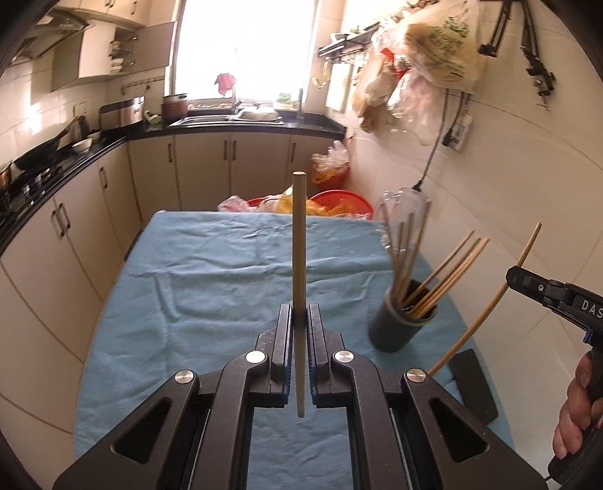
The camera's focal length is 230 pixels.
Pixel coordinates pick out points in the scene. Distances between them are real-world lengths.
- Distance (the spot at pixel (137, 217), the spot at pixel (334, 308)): 5.5 feet
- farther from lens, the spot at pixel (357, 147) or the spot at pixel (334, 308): The spot at pixel (357, 147)
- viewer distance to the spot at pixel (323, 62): 4.4 feet
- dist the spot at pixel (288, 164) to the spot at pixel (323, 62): 3.1 feet
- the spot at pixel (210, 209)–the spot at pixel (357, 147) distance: 3.5 feet
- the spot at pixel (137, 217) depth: 4.6 feet
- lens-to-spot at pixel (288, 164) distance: 4.7 feet
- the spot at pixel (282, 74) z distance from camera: 4.8 feet
